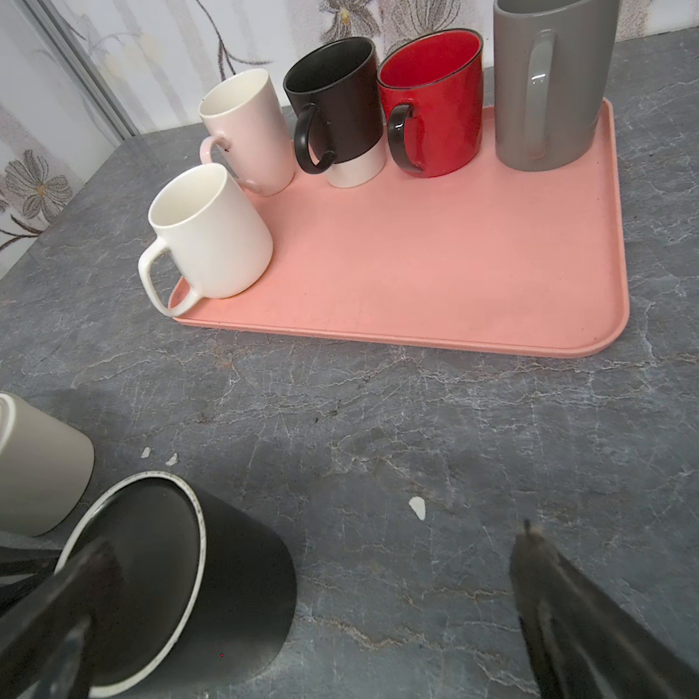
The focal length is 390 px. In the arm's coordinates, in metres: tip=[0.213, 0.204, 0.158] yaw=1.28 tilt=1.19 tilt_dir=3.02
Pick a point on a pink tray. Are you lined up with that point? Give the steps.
Pink tray: pixel (479, 258)
Spot straight below the gripper: (420, 624)
Offset right in the picture ≈ 0.086 m
Offset up in the picture ≈ 0.220 m
Picture right, in the arm's axes = (cos(yaw), sin(yaw)) = (cos(1.28), sin(1.28)) = (0.287, 0.958)
Picture up, in the arm's axes = (-sin(yaw), cos(yaw)) = (-0.958, 0.287)
Move = offset right × picture right + offset up × picture up = 0.086 × (0.287, 0.958) + 0.220 × (-0.958, 0.287) = (-0.186, 0.146) m
Target = tip + move = (0.213, 0.204) + (-0.186, 0.146) = (0.027, 0.350) m
Distance to move = √((-0.186)² + 0.146²) = 0.236 m
Lined up (within 0.02 m)? 0.236 ≥ 0.02, so no
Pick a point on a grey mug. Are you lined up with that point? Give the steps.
Grey mug: pixel (553, 37)
Spot straight below the gripper: (420, 624)
Offset right in the picture ≈ 0.154 m
Offset up in the picture ≈ 0.283 m
Picture right, in the arm's axes = (cos(yaw), sin(yaw)) = (cos(1.28), sin(1.28)) = (0.287, 0.958)
Picture up, in the arm's axes = (-sin(yaw), cos(yaw)) = (-0.958, 0.287)
Move = offset right × picture right + offset up × picture up = 0.154 × (0.287, 0.958) + 0.283 × (-0.958, 0.287) = (-0.227, 0.229) m
Target = tip + move = (0.213, 0.204) + (-0.227, 0.229) = (-0.014, 0.433) m
Distance to move = √((-0.227)² + 0.229²) = 0.322 m
Lined up (within 0.02 m)? 0.322 ≥ 0.02, so no
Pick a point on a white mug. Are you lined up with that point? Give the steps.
White mug: pixel (207, 224)
Spot straight below the gripper: (420, 624)
Offset right in the picture ≈ -0.115 m
Offset up in the picture ≈ 0.256 m
Picture right, in the arm's axes = (cos(yaw), sin(yaw)) = (cos(1.28), sin(1.28)) = (0.287, 0.958)
Picture up, in the arm's axes = (-sin(yaw), cos(yaw)) = (-0.958, 0.287)
Move = offset right × picture right + offset up × picture up = -0.115 × (0.287, 0.958) + 0.256 × (-0.958, 0.287) = (-0.278, -0.037) m
Target = tip + move = (0.213, 0.204) + (-0.278, -0.037) = (-0.065, 0.167) m
Distance to move = √((-0.278)² + (-0.037)²) = 0.280 m
Lined up (within 0.02 m)? 0.280 ≥ 0.02, so no
